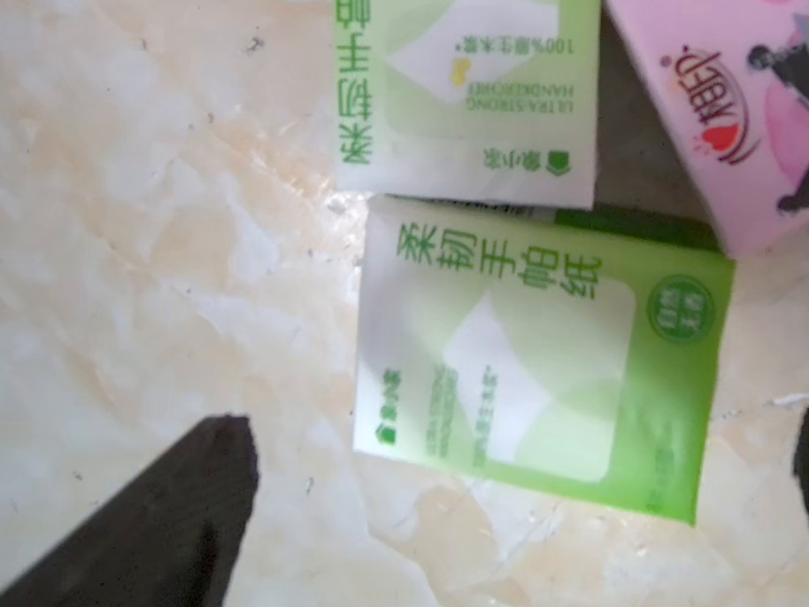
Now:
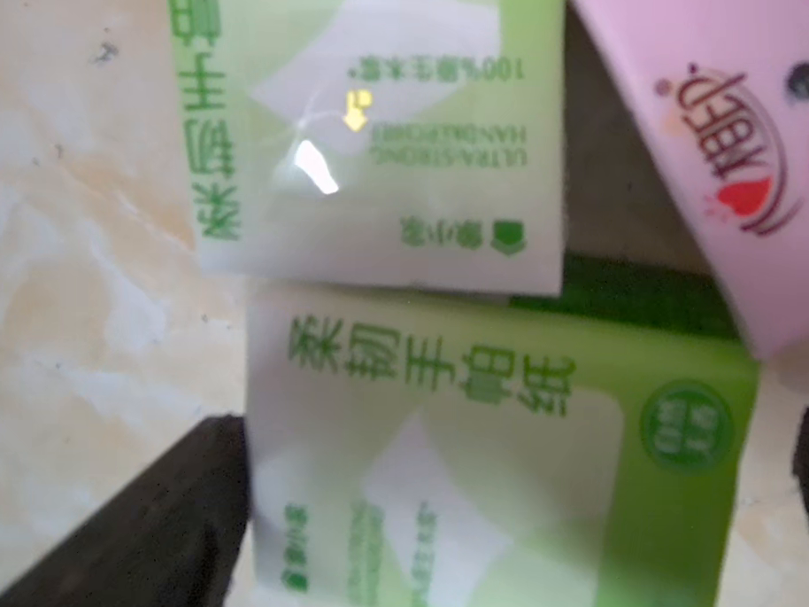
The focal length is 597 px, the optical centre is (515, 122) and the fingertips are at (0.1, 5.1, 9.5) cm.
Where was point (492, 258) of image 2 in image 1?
[546, 178]
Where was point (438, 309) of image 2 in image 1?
[505, 221]
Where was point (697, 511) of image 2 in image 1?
[688, 375]
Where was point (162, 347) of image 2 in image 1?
[273, 277]
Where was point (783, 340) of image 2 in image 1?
[750, 244]
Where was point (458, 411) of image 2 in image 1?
[516, 294]
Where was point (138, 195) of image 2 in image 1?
[267, 153]
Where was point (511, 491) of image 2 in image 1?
[553, 357]
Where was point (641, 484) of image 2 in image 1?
[647, 352]
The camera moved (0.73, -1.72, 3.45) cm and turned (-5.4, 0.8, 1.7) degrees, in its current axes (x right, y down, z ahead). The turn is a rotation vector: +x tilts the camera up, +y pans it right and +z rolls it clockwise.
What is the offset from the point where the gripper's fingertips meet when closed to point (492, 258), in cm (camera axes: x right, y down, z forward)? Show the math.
In image 1: (546, 178)
Lens distortion: small
With the camera's turn undone = (546, 178) rotated by (5.4, -0.8, -1.7) degrees = (538, 121)
Shift in y = 121 - 258 = -137 px
Pixels from centre = 121 - 122 = -1 px
Depth = (focal length × move down - pixels from centre × move ahead) / shift = (597 × (-1.72) - (-1) × 3.45) / (-137) = (-1026.84 - (-3.45)) / (-137) = -1023.39 / (-137) = 7.5 cm
Right of the camera = (x - centre x) × depth / focal length = (492 - 515) × 7.5 / 597 = -0.3 cm
Down from the camera = (y - centre y) × depth / focal length = (258 - 122) × 7.5 / 597 = 1.7 cm
Offset = (right, down, depth) - fingertips = (-0.3, 1.7, 7.5) - (0.1, 5.1, 9.5) = (-0.4, -3.4, -2.0) cm
Would closing now pinch that exact spot? no
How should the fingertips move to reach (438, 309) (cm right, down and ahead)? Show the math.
In image 1: (505, 221)
Lens distortion: small
With the camera's turn undone = (505, 221) rotated by (5.4, -0.8, -1.7) degrees = (499, 164)
Shift in y = 164 - 309 = -145 px
Pixels from centre = 164 - 122 = 42 px
Depth = (focal length × move down - pixels from centre × move ahead) / shift = (597 × (-1.72) - 42 × 3.45) / (-145) = (-1026.84 - 144.9) / (-145) = -1171.74 / (-145) = 8.1 cm
Right of the camera ≈ -1.0 cm
Down from the camera ≈ 2.4 cm
Offset = (right, down, depth) - fingertips = (-1.0, 2.4, 8.1) - (0.1, 5.1, 9.5) = (-1.1, -2.7, -1.4) cm
Would closing now pinch that exact spot? no
